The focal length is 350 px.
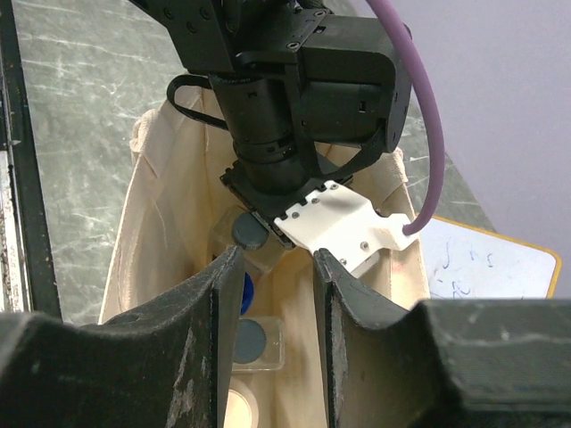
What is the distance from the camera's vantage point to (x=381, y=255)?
9.53 inches

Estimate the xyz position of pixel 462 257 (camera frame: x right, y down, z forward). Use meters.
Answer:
(0.247, 0.067, 0.507)

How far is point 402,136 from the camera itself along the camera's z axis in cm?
70.3

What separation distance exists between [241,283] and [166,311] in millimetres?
64

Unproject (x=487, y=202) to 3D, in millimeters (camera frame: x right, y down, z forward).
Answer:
(371, -16, 662)

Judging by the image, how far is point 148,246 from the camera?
245 mm

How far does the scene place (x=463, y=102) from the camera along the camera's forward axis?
657 millimetres

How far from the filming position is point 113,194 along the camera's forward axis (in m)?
0.495

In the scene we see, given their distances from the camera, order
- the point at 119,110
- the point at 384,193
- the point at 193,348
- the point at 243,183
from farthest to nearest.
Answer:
1. the point at 119,110
2. the point at 243,183
3. the point at 384,193
4. the point at 193,348

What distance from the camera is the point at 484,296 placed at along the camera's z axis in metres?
0.457

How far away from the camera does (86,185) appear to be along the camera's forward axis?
49.1 cm

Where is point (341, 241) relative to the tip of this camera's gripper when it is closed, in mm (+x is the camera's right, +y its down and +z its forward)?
(37, 4, 91)

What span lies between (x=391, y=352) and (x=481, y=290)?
0.486 m

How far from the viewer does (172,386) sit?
63mm

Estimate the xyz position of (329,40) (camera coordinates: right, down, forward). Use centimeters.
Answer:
(1.9, -8.8, 17.9)

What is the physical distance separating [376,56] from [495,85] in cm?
54.2

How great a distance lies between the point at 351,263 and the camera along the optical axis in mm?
239

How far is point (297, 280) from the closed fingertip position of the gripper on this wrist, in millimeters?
256

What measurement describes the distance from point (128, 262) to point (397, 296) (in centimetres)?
16.5

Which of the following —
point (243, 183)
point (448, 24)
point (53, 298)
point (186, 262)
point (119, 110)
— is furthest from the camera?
point (448, 24)

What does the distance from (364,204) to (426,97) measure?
9.9 cm

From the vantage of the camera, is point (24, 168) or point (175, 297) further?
point (24, 168)

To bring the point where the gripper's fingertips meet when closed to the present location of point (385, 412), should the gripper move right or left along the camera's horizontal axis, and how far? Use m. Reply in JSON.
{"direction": "right", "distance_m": 0.019}

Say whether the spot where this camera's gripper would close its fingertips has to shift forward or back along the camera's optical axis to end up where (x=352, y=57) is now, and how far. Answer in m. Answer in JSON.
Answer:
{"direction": "forward", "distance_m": 0.025}

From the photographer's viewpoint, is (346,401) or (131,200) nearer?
(346,401)

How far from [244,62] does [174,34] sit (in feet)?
0.129

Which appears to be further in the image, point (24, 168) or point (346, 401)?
point (24, 168)
